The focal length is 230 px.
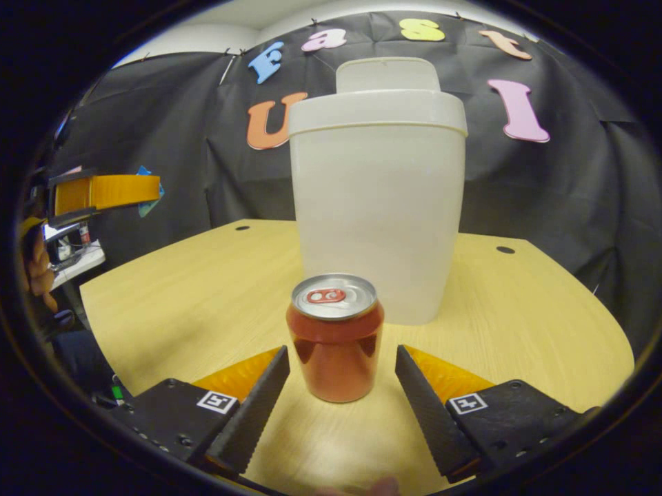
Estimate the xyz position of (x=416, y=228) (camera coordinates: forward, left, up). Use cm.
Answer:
(19.1, -7.9, 2.1)

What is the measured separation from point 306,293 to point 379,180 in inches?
5.09

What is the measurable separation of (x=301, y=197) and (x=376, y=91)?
5.78 inches

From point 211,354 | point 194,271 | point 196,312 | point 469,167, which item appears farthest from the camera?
point 469,167

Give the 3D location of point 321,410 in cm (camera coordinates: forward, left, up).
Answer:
(12.7, 1.1, -14.4)

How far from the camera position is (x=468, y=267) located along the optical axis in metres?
0.357

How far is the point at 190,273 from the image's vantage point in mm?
400

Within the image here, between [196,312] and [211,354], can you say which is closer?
[211,354]

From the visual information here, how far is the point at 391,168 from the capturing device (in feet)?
0.585

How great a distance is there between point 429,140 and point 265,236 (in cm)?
55.2

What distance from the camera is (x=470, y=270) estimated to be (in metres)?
0.344

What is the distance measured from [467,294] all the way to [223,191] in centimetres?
103.5

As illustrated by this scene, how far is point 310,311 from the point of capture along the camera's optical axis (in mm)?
113

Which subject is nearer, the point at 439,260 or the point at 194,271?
the point at 439,260

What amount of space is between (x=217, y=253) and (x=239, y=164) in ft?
1.836

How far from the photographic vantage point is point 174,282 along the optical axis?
357 mm

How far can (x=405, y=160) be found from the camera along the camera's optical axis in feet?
0.562

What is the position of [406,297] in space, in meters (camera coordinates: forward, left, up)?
(0.219, -0.080, -0.060)

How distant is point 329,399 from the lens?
0.433 feet

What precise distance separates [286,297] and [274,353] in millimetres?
179

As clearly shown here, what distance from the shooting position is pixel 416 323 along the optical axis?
225 mm

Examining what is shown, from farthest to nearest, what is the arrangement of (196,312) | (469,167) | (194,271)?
(469,167)
(194,271)
(196,312)

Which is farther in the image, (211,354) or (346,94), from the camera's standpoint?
(211,354)
